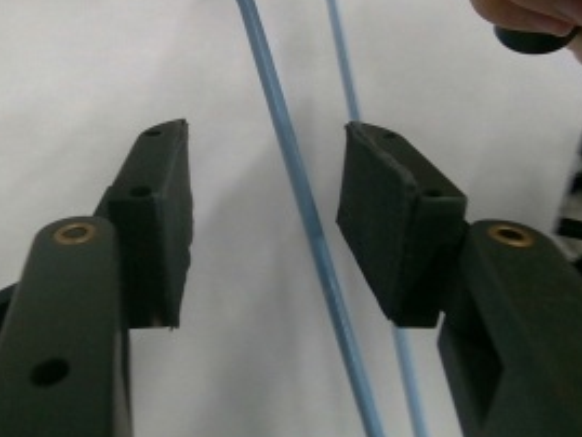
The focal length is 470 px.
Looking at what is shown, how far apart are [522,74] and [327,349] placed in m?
0.271

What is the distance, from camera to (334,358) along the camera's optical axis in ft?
0.631

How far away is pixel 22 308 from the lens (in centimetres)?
5.8

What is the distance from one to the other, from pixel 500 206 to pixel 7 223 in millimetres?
253

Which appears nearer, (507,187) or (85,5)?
(85,5)

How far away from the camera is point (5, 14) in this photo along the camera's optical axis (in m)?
0.172

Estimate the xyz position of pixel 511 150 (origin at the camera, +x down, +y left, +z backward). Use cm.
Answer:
(-4.3, -13.7, -30.9)

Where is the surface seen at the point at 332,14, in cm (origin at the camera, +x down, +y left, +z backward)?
(-11.8, -2.3, -27.1)

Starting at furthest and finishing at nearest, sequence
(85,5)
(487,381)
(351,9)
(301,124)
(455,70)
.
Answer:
(455,70)
(351,9)
(301,124)
(85,5)
(487,381)

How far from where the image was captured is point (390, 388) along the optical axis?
200 mm

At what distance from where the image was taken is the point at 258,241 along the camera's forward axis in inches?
7.62

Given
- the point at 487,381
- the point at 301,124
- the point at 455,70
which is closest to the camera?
the point at 487,381

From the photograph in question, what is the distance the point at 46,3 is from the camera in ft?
0.600

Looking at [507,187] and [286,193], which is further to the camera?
[507,187]

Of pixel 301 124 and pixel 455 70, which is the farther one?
pixel 455 70

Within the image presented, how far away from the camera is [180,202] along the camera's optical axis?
0.099 meters

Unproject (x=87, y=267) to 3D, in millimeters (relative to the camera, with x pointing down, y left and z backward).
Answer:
(7, 30, -66)

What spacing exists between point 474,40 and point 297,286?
0.799 ft

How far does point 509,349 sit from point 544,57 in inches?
15.24

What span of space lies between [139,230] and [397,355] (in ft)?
0.513

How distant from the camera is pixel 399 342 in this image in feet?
0.692

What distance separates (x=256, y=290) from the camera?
185 mm

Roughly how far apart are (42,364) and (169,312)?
0.123 ft
